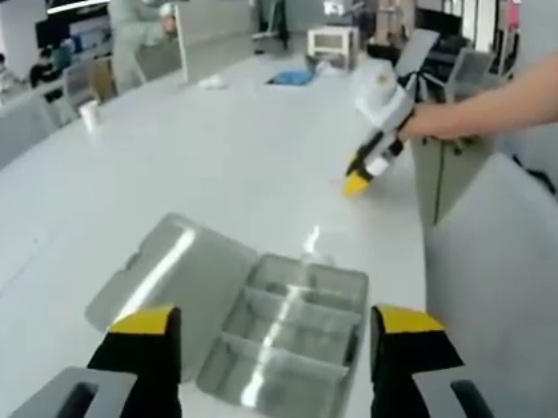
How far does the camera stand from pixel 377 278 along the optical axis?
1.067 ft

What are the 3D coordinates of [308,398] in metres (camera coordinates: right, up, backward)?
(0.028, -0.175, -0.217)

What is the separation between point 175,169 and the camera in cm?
53.8

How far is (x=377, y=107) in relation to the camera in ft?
1.15

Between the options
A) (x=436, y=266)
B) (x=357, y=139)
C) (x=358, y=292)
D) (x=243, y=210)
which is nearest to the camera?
(x=358, y=292)

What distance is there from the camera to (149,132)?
2.311ft

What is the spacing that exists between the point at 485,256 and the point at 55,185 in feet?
2.65

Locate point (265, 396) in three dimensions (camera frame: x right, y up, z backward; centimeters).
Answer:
(-1.0, -17.2, -21.8)

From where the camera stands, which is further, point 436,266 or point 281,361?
point 436,266

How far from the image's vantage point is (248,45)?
4.767 ft

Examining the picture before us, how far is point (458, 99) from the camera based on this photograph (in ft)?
6.04

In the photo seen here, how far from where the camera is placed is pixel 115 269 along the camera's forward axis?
340mm

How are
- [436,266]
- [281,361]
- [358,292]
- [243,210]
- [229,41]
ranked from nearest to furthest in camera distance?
[281,361], [358,292], [436,266], [243,210], [229,41]

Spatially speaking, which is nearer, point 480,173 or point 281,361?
point 281,361

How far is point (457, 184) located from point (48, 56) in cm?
458.7

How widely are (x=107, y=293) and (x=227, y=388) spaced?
5.69 inches

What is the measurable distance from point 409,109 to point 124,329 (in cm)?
38.8

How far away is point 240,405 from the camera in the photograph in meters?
0.21

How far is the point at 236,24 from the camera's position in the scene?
1.26 metres

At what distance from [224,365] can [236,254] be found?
0.12m

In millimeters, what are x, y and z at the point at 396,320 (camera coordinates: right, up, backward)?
(44, -42, -94)

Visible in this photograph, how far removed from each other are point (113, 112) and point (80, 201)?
0.61 metres

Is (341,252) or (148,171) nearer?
(341,252)
